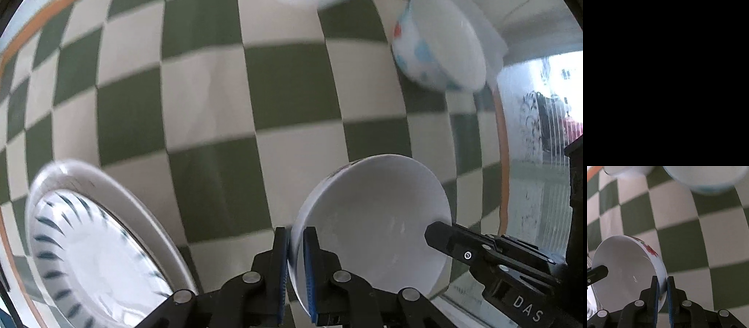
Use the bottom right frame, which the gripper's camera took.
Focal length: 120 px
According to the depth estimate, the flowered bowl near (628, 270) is 6.3 in from the camera.
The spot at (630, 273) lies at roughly 6.3 in from the camera.
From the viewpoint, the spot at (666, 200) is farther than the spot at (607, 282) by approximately 2.0 in.
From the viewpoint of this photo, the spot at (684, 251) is 8.1 in away.
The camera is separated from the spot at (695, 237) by 7.8 in.
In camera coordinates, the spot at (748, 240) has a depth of 6.5 in.
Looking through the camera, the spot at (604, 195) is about 10.8 in away.
